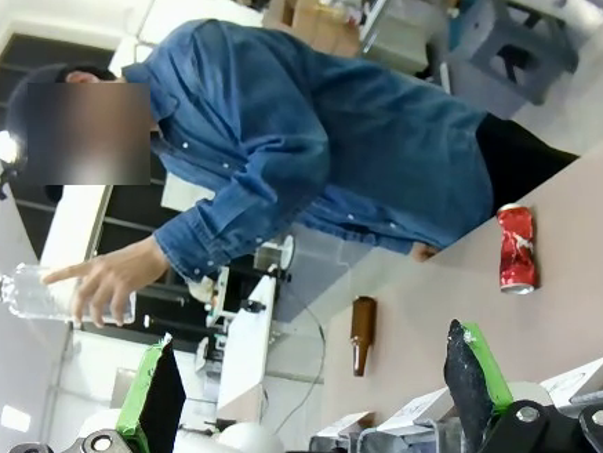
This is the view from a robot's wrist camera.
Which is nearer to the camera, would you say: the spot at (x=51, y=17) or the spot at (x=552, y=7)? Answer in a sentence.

From the camera's viewpoint, the closer of the spot at (x=51, y=17) and the spot at (x=552, y=7) is the spot at (x=552, y=7).

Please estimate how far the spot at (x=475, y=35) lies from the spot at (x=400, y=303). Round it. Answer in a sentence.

distance from the spot at (x=475, y=35) to the spot at (x=400, y=303) is roughly 128 cm

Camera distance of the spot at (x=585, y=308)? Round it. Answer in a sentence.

Measured from the camera, the spot at (x=585, y=308) is 57 cm away.

